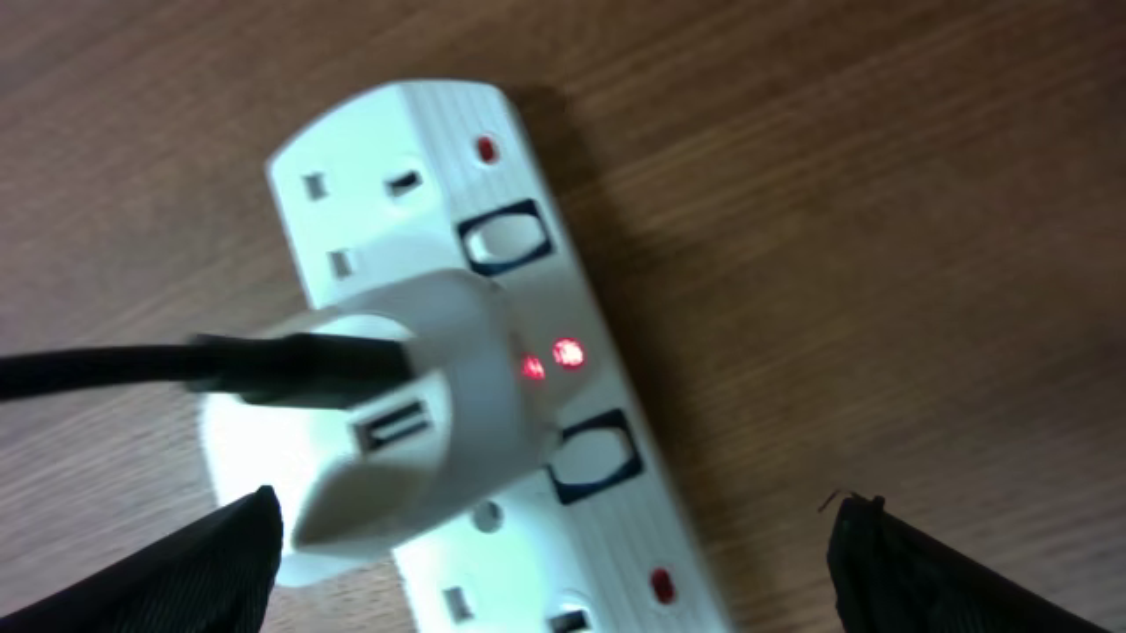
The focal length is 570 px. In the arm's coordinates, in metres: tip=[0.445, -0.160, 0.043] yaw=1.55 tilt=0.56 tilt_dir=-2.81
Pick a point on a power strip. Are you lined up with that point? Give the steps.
Power strip: at (412, 196)
Going straight down, the gripper lands at: (587, 486)
Error right in the image ~ -0.043 m
Error up in the image ~ 0.067 m
Image right, in the arm's axes = (cos(yaw), sin(yaw)) = (cos(1.55), sin(1.55)) = (0.021, 1.000)
Image up, in the arm's axes = (-sin(yaw), cos(yaw)) = (-1.000, 0.021)
Move = error right * image right + error up * image up = -0.043 * (0.021, 1.000) + 0.067 * (-1.000, 0.021) = (-0.068, -0.042) m
New position = tip + move = (0.445, -0.160) + (-0.068, -0.042) = (0.377, -0.202) m
Length of the move = sqrt((-0.068)**2 + (-0.042)**2) = 0.080 m
Lined up (within 0.02 m)? 0.080 >= 0.02, so no
